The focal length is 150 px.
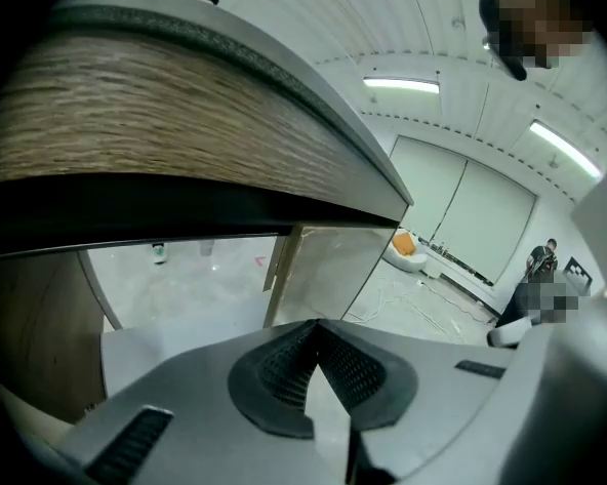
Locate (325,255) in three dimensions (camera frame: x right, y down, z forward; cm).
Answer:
(2.7, 1.6, 18.7)

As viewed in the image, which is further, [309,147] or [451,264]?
[451,264]

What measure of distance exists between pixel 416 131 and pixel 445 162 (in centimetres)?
97.6

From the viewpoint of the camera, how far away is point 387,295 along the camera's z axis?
131.9 centimetres

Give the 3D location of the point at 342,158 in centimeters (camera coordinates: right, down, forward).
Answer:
(3.1, -6.9, 11.5)

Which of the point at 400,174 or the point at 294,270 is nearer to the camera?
the point at 294,270

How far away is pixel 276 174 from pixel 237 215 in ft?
0.12

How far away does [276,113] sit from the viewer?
6.6 cm

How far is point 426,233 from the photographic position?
9.130 feet

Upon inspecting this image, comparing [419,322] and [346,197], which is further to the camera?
[419,322]

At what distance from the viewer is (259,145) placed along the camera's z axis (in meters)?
0.07

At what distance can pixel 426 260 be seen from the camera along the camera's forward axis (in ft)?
6.88

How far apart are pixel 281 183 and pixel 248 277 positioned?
101.0 centimetres

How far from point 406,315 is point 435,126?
3.88 meters

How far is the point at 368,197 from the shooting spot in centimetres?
18.1

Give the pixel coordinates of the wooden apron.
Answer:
[137, 118]

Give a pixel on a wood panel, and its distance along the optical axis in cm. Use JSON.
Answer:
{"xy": [328, 271], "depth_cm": 21.7}

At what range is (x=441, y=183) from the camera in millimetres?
2444

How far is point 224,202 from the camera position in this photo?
8.3cm
